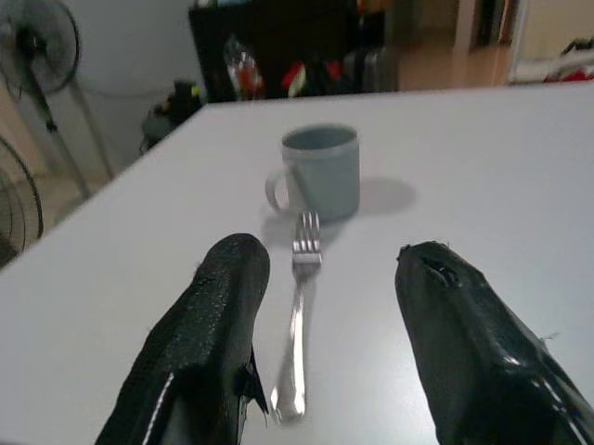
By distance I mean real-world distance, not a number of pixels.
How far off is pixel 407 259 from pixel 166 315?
5.7 centimetres

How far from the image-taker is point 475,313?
6.6cm

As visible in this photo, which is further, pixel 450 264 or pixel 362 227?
pixel 362 227

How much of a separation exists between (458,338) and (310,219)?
30.3 centimetres

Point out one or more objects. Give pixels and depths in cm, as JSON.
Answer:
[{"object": "fork", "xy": [297, 324], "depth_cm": 27.1}, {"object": "mug", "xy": [319, 171], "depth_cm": 33.9}]

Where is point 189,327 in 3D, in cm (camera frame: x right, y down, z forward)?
(-1.9, 1.7, 6.4)

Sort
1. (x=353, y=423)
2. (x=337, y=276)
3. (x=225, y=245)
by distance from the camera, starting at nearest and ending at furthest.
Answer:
1. (x=225, y=245)
2. (x=353, y=423)
3. (x=337, y=276)

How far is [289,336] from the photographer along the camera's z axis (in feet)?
0.862

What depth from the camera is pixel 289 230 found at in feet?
1.216

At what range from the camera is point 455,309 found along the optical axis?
69 millimetres

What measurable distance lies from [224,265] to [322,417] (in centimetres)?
16.9

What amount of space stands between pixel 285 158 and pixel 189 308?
0.936 feet

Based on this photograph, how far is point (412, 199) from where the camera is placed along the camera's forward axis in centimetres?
38.7

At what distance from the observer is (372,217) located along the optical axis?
37.2 centimetres

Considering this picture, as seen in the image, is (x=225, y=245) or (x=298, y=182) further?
(x=298, y=182)

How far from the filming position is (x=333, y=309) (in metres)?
0.279

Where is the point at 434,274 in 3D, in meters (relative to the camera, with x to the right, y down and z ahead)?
(0.028, 0.010, 0.078)

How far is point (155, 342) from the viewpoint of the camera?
64 mm
